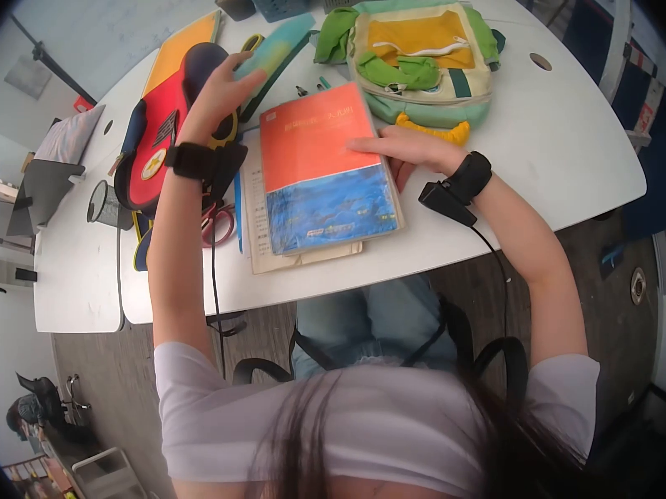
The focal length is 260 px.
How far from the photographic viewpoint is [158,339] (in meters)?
0.217

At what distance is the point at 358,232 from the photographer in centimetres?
27.7

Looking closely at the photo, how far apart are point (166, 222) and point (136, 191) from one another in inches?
7.68

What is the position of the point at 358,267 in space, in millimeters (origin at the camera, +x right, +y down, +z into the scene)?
(31, 22, 311)

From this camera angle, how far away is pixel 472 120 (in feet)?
0.925

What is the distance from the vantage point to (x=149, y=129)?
0.369 metres

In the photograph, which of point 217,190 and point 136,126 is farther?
point 136,126

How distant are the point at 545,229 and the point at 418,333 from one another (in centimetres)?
31.2

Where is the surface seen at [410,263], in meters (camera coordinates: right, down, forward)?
(0.095, 0.017, 0.305)

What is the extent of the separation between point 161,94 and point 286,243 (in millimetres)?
470

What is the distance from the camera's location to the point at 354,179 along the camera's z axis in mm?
286

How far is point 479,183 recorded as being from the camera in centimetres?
23.4

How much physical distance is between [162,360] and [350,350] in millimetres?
338

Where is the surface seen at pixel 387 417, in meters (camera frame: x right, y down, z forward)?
(0.047, 0.141, 0.178)

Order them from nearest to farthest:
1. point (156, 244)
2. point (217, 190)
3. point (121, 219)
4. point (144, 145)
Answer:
point (156, 244) < point (217, 190) < point (144, 145) < point (121, 219)

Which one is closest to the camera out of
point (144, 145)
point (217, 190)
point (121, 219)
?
point (217, 190)

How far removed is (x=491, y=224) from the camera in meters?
0.263

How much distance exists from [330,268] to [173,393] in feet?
0.747

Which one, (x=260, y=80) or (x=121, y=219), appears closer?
(x=260, y=80)

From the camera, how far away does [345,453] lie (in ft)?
0.453

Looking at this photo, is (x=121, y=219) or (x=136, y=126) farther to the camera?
(x=121, y=219)

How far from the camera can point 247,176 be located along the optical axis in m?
0.352

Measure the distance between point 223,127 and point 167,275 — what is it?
0.237 meters
